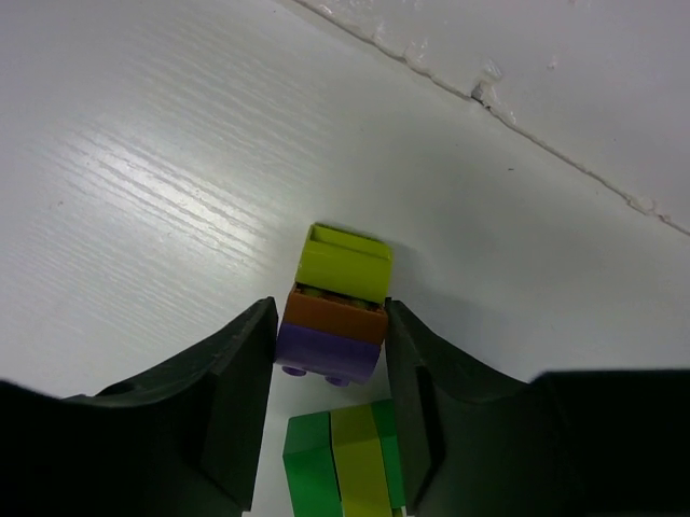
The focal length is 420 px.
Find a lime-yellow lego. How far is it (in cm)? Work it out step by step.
Position in the image: (343, 263)
Endpoints: (303, 252), (389, 274)
Apparent size = √((389 - 303)² + (274 - 252)²) = 89 px
Real size ≈ 3.3 cm
Distance from the camera = focal length · real size / apparent size = 420 · 3.3 / 89 = 15.6 cm
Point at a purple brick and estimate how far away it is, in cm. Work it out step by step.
Position in the image: (343, 360)
Endpoints: (276, 346), (373, 369)
Apparent size = √((373 - 276)² + (369 - 346)²) = 100 px
Real size ≈ 3.4 cm
Distance from the camera = focal length · real size / apparent size = 420 · 3.4 / 100 = 14.3 cm
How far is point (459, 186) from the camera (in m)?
0.19
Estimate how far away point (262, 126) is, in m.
0.18
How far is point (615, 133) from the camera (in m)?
0.19
